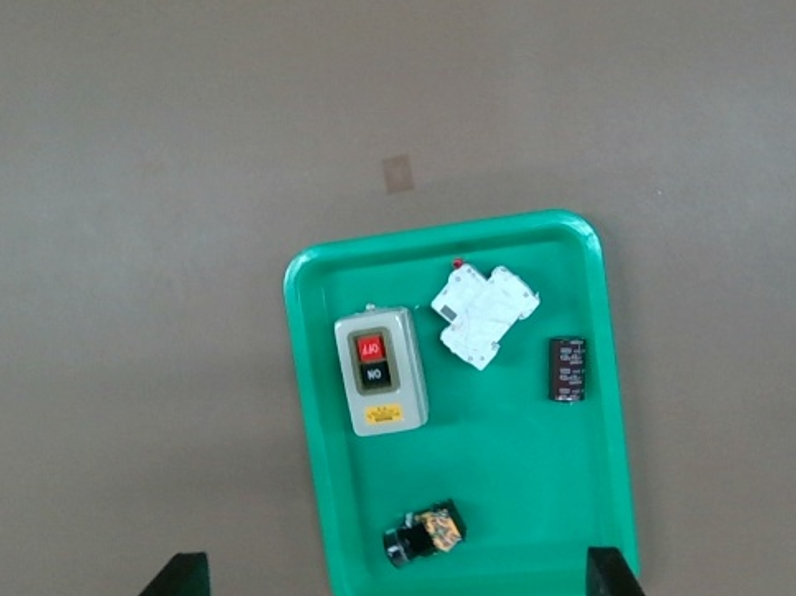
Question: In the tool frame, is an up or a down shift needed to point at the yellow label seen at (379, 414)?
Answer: down

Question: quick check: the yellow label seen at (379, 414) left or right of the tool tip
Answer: left

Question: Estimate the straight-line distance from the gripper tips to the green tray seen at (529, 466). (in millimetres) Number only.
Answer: 403

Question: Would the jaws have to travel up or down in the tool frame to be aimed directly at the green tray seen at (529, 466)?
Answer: down

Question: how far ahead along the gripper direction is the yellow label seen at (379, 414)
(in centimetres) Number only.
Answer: 34.6

